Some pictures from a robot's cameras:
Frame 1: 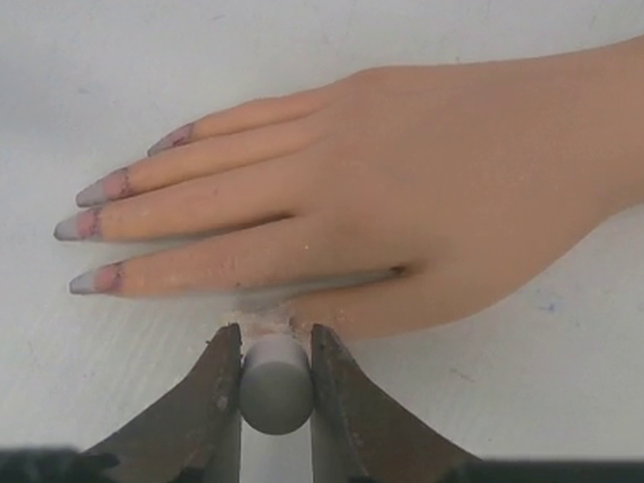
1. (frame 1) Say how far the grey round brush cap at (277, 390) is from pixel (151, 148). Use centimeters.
13.0 cm or so.
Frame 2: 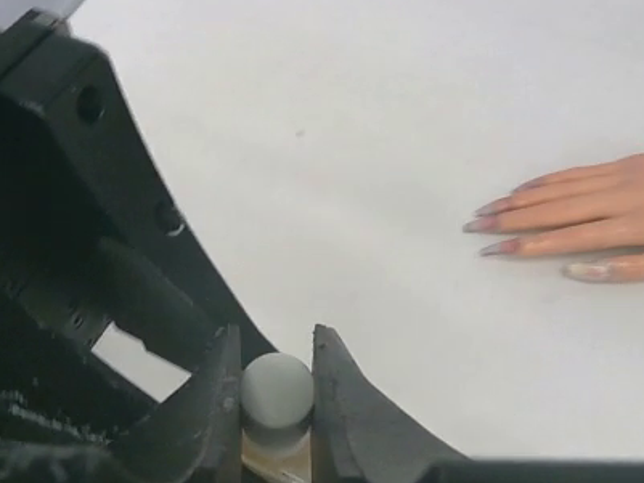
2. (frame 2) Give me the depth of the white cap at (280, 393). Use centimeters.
Approximately 12.0 cm.
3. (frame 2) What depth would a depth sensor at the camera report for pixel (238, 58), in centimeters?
Roughly 55.6 cm from the viewpoint.
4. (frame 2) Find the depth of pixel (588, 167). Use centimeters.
It's roughly 43.9 cm from the lens.
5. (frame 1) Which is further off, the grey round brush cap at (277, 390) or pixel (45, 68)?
Farther: pixel (45, 68)
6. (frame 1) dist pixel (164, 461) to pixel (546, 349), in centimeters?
It comes to 15.5 cm.
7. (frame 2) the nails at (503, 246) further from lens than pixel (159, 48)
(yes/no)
No
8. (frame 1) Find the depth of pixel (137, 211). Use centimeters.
I'd say 20.1 cm.
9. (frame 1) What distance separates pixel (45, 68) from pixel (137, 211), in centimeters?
Estimated: 8.3 cm.
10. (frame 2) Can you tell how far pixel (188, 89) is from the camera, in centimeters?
Estimated at 55.0 cm.
